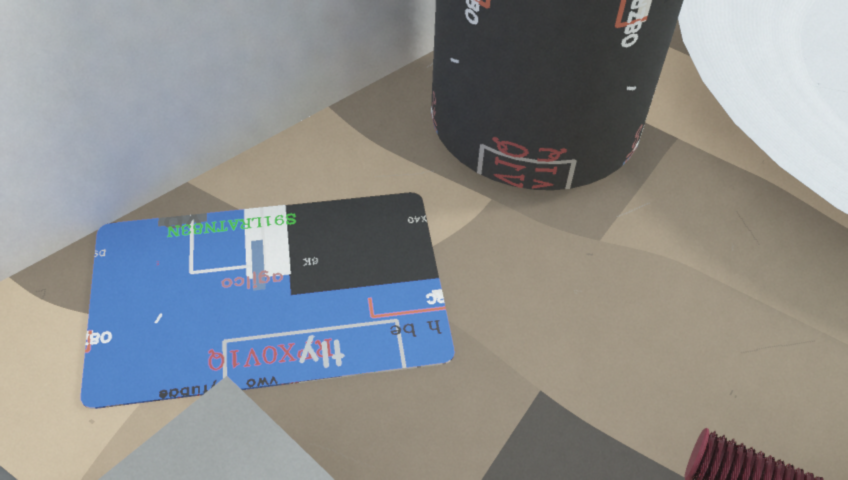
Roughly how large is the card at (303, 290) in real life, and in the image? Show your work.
Physical size ≈ 8.6 cm
Edge pixels: (88, 317), (438, 274)
Apparent size = √((438 − 88)² + (317 − 274)²) = 353 px
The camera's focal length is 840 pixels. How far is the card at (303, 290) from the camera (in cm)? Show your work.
Distance = focal length × physical size / apparent size = 840 × 8.6 / 353 = 20.5 cm
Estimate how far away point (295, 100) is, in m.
0.242
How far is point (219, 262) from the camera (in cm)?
21.5
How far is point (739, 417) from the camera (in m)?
0.193
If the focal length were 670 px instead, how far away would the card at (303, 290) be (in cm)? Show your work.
Distance = focal length × physical size / apparent size = 670 × 8.6 / 353 = 16.3 cm
